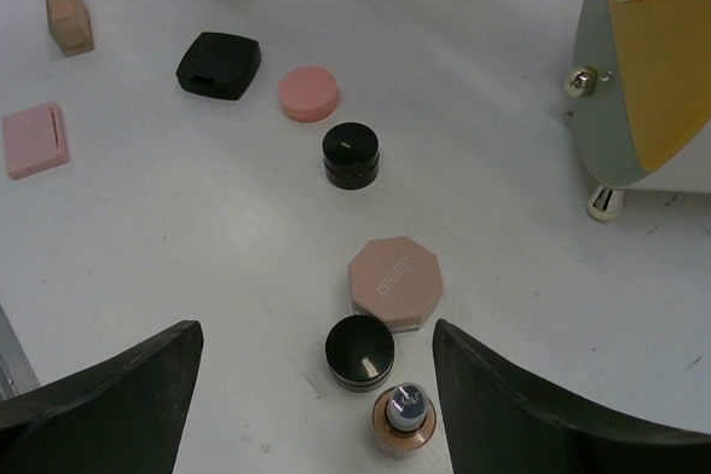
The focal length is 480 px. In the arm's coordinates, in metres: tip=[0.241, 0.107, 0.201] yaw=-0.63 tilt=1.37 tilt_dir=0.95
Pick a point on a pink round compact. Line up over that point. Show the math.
Pink round compact: at (307, 92)
Where the gripper would land: (340, 436)
Gap right in the picture ≈ -0.030 m
Gap up in the picture ≈ 0.295 m
Picture right, in the arm's axes = (cos(yaw), sin(yaw)) = (cos(-0.63), sin(-0.63)) = (0.808, -0.589)
Picture up, in the arm's axes = (-sin(yaw), cos(yaw)) = (0.589, 0.808)
Move = gap right × picture right + gap up × picture up = -0.030 × (0.808, -0.589) + 0.295 × (0.589, 0.808) = (0.150, 0.256) m
New position = tip + move = (0.241, 0.107) + (0.150, 0.256) = (0.391, 0.363) m
Distance to move = √(0.150² + 0.256²) = 0.297 m
Lined up before the move (within 0.02 m)? 0.297 ≥ 0.02, so no
